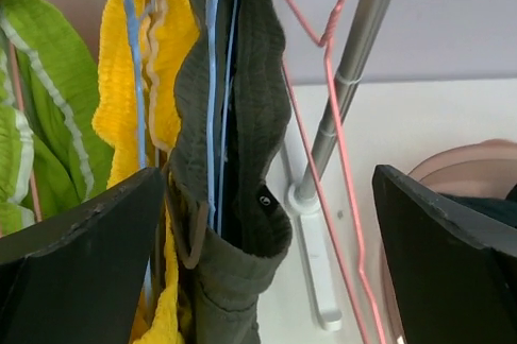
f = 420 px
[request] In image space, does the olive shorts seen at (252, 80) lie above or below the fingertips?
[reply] above
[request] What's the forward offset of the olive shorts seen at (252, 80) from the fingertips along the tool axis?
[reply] roughly 19.5 centimeters
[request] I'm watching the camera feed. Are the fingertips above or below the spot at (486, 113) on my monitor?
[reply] below
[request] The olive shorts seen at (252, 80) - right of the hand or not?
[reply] no
